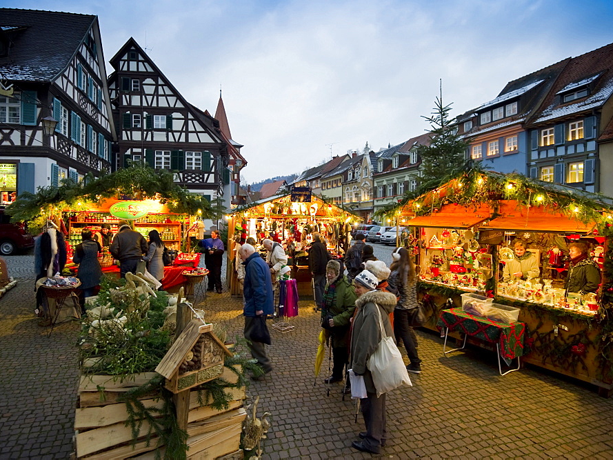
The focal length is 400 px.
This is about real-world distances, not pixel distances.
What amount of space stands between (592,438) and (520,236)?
414cm

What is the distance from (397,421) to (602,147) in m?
21.1

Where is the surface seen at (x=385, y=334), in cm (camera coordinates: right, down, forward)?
(68, 90, 345)

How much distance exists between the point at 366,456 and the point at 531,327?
3415 millimetres

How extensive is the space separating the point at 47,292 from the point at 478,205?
7704 millimetres

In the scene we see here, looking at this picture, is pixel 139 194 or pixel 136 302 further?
pixel 139 194

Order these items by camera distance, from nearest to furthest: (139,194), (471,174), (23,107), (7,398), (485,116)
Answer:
(7,398), (471,174), (139,194), (23,107), (485,116)

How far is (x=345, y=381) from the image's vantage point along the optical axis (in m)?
4.65

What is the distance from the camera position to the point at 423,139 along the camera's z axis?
127ft

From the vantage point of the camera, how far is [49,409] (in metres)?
4.06

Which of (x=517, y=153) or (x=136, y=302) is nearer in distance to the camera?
(x=136, y=302)

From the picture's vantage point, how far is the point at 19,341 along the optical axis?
611 centimetres

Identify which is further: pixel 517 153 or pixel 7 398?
pixel 517 153

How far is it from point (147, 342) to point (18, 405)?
2.40 meters

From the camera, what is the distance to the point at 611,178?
18833mm

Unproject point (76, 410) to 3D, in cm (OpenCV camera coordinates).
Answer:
(-150, 118, 261)

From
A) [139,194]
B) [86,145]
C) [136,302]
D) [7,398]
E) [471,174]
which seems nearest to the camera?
[136,302]

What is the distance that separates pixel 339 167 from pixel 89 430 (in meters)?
51.3

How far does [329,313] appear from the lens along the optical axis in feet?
15.3

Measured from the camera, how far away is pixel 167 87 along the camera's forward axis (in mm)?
24604

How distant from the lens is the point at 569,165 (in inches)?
822

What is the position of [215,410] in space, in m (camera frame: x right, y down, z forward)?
(-0.67, 1.32, 2.92)

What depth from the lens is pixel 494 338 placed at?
210 inches
